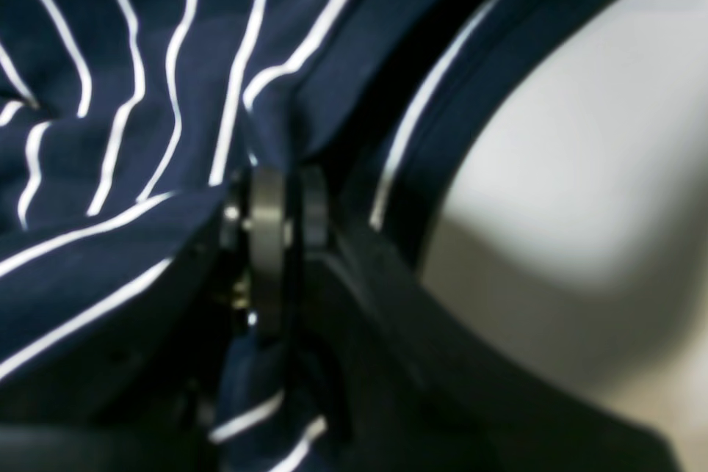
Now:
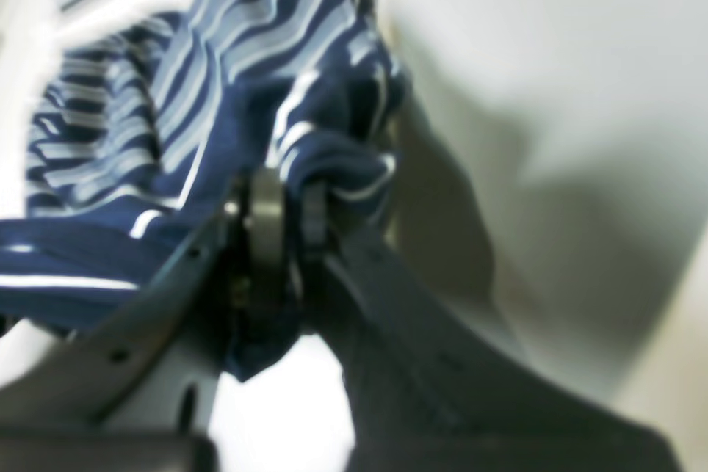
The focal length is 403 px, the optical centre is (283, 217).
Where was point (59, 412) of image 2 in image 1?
on the gripper
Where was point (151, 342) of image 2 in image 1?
on the gripper
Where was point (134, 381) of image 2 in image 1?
on the gripper
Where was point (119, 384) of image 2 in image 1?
on the gripper
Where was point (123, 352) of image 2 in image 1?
on the gripper
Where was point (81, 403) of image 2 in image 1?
on the gripper
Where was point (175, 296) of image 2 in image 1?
on the gripper
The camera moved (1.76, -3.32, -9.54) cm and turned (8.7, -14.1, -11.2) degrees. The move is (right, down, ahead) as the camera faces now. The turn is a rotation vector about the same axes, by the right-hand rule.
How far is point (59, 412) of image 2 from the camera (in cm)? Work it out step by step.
In image 1: it moves with the camera, so can't triangulate
Depth by eye ≈ 4.7 cm
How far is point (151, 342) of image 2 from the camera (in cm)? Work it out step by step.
In image 1: it moves with the camera, so can't triangulate
Depth by eye ≈ 6.1 cm
